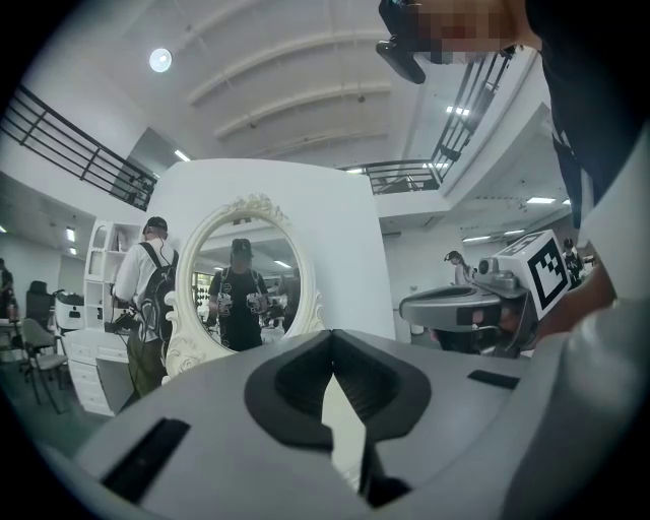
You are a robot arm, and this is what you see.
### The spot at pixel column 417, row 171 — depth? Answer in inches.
106.4

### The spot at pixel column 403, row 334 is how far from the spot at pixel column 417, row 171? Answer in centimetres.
331.3

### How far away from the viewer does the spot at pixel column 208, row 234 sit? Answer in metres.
0.503

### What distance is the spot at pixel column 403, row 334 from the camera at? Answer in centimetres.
249.8

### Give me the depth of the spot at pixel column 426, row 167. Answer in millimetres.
2650

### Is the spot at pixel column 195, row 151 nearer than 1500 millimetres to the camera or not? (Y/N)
N

